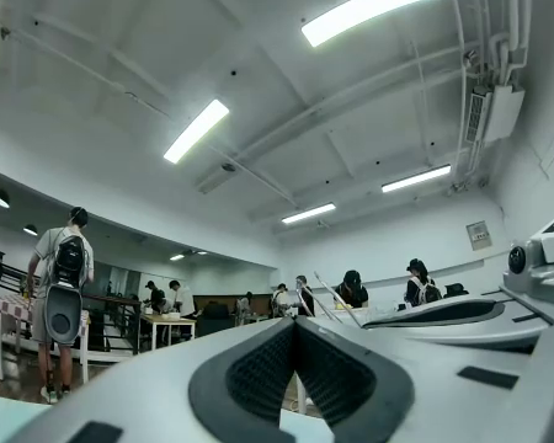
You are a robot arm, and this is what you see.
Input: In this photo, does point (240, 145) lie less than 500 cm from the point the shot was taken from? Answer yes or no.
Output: Yes
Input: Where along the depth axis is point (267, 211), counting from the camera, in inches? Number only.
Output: 181.2
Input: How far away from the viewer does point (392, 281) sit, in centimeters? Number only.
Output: 340.5
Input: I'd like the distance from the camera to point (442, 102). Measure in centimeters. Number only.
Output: 182.2
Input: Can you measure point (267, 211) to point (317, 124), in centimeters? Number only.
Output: 260.6
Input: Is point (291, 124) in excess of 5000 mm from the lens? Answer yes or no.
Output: No
